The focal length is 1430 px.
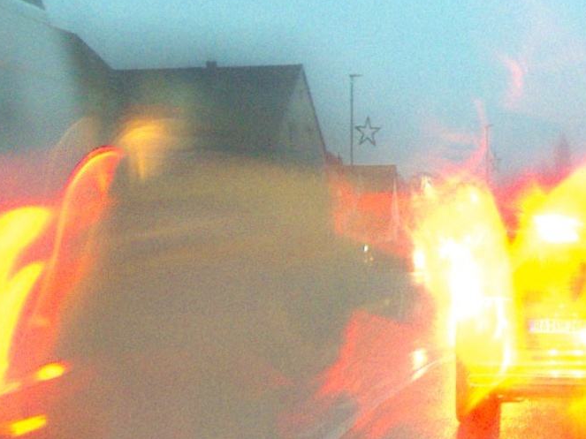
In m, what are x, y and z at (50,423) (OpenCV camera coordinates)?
(-1.05, 0.85, 6.48)

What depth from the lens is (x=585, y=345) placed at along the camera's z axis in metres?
11.1

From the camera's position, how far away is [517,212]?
1118 centimetres

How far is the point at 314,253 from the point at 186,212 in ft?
61.7

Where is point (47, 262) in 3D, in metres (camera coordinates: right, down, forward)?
(-1.10, 0.19, 6.72)

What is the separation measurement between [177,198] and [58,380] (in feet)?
144

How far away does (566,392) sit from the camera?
11.0 m

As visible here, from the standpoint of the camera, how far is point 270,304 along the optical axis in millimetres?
26092

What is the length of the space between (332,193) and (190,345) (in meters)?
40.7

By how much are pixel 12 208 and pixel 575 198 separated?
5783 mm

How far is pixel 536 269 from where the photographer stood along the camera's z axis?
1120cm

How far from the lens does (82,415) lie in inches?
270

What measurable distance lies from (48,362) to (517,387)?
537 centimetres

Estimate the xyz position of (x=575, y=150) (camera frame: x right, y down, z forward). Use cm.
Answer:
(224, -53, 1118)

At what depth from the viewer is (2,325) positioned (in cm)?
607

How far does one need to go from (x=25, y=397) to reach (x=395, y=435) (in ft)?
16.9

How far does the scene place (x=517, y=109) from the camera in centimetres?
1125

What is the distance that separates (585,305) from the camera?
437 inches
